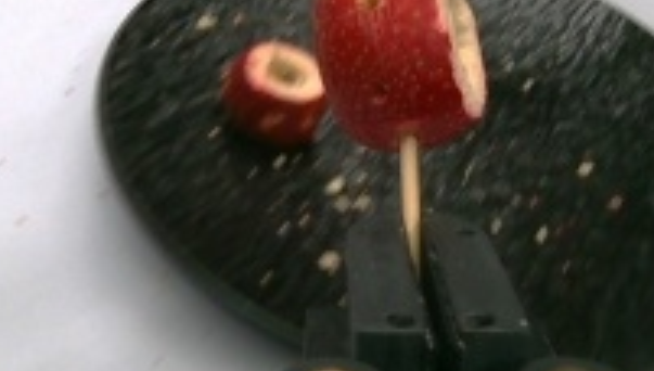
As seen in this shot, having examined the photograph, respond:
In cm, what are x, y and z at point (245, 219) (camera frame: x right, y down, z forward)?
(-2.1, 0.9, 18.5)

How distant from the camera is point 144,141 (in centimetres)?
19.4

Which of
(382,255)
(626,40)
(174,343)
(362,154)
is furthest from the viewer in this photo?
(626,40)

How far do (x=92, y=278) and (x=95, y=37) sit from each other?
0.354ft

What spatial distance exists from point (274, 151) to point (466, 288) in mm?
141

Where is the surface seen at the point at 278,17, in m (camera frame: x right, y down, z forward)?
(-0.017, -0.060, 0.259)

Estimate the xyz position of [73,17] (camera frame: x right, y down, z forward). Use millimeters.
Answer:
(-92, -61, 263)

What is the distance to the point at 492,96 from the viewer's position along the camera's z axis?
0.824 feet

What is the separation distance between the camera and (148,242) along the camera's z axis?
195mm

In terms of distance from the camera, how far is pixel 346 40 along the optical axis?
0.296 ft

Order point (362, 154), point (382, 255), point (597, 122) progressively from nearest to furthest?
point (382, 255) → point (362, 154) → point (597, 122)

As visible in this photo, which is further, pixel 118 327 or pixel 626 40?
pixel 626 40

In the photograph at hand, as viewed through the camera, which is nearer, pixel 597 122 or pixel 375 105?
pixel 375 105

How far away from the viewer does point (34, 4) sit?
0.872 ft

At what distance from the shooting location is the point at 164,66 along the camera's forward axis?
0.222 m

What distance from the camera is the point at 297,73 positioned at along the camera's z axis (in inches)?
8.47

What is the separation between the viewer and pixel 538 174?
0.738ft

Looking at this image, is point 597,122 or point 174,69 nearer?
point 174,69

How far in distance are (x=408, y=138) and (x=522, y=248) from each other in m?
0.117

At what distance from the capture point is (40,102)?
0.229m

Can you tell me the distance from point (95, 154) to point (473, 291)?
166 mm
